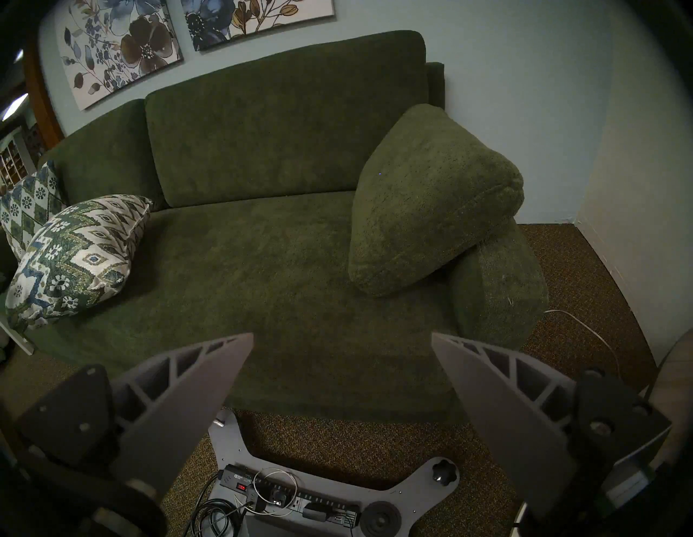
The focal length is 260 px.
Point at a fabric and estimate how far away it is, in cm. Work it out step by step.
Pixel: (292, 122)
Edge pixels: (280, 52), (304, 193)
Apparent size = √((304 - 280)² + (193 - 52)²) = 143 px
Real size ≈ 44.0 cm
Depth = focal length · real size / apparent size = 260 · 44.0 / 143 = 80.0 cm
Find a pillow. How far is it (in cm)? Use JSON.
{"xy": [434, 191], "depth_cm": 34.0}
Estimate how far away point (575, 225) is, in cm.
129.1
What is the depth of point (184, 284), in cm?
60.1
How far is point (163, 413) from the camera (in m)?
0.06
